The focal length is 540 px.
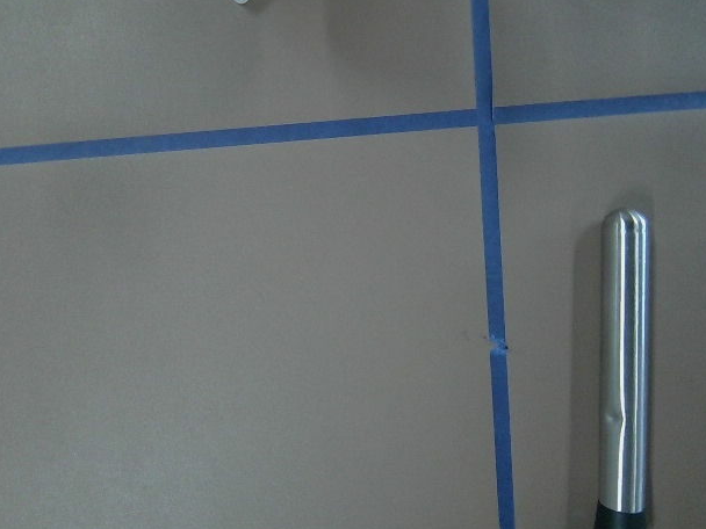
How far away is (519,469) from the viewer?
331 mm

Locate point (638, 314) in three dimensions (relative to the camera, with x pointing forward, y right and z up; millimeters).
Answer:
(307, 162, -29)

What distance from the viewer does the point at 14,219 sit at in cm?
32.2

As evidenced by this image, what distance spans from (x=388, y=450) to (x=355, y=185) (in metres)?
0.163

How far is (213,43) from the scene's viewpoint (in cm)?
31.0

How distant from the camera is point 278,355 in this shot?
0.327m

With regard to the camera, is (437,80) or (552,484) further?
(552,484)

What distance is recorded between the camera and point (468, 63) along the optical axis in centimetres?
30.9

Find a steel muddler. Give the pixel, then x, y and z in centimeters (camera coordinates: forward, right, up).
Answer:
(624, 369), at (31.0, 15.5, -6.0)

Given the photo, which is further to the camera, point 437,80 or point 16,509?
point 16,509

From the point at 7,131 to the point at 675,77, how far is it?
0.389 metres

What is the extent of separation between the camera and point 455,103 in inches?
12.26

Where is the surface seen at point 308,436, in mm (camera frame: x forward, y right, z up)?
(331, -27, -106)

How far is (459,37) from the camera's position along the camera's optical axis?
1.010 feet

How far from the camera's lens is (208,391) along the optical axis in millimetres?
329

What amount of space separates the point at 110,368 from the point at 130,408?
0.092 ft

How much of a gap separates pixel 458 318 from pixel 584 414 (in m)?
0.097
